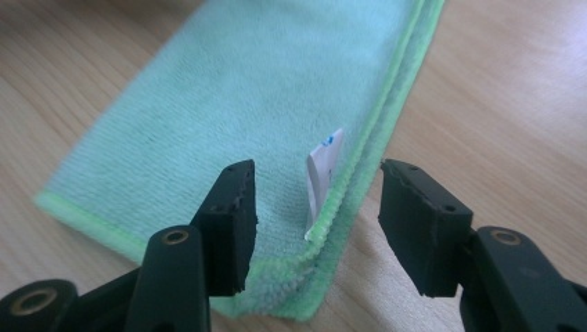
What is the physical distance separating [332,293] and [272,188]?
0.05m

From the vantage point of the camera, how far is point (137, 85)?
161 mm

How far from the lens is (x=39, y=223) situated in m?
0.13

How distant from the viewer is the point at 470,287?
0.07m

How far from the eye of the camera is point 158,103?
156 mm

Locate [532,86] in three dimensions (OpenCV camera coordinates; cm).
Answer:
(12.9, -4.3, 16.1)

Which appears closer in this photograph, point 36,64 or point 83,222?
point 83,222

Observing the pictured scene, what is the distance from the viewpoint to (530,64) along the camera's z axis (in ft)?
0.55

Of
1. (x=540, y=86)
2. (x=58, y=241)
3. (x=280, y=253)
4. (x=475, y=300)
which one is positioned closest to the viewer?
(x=475, y=300)

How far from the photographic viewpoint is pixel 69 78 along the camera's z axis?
164 mm

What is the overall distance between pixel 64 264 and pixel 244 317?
0.08m

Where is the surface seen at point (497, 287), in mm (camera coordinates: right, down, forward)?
(37, 22, 54)

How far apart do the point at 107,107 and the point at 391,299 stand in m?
0.16

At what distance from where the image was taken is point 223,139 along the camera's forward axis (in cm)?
14.7

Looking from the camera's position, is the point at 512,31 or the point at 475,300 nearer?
the point at 475,300

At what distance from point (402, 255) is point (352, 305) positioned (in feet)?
0.14

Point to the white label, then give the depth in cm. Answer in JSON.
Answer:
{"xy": [324, 172], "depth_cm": 11.1}

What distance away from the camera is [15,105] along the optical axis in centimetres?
15.6
